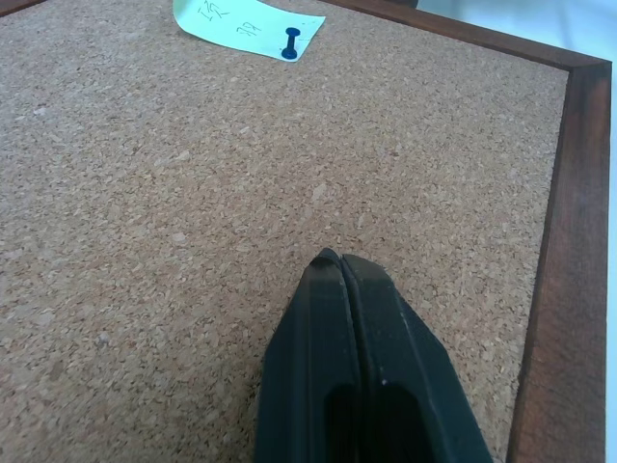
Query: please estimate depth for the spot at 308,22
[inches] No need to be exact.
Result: approximately 8 inches
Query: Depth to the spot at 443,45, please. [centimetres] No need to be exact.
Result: approximately 20 centimetres
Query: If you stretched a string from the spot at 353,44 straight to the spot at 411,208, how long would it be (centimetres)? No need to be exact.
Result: approximately 11 centimetres
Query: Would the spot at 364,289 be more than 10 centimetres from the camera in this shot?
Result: no
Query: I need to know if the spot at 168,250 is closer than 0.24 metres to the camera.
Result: yes
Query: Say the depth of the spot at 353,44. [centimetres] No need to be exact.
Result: approximately 19 centimetres
